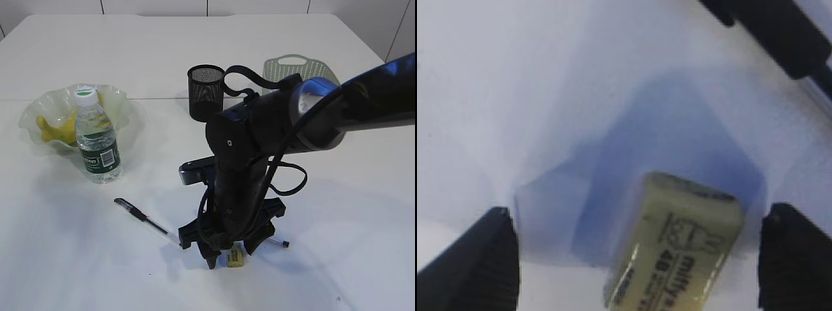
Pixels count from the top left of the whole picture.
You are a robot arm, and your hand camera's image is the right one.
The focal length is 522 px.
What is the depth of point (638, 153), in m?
0.120
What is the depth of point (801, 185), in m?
0.122
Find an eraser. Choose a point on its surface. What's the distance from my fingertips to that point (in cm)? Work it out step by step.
Where the fingertips would meet: at (634, 219), depth ≈ 12.1 cm
Eraser: at (674, 252), depth ≈ 11.4 cm
Ahead = object depth − fingertip depth = 11.4 − 12.1 = -0.7 cm
Right of the fingertips ≈ 0.9 cm
Down from the fingertips ≈ 0.6 cm
Straight-line distance = √(ahead² + right² + down²) = √((-0.7)² + 0.9² + 0.6²) = 1.3 cm
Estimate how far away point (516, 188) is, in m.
0.124
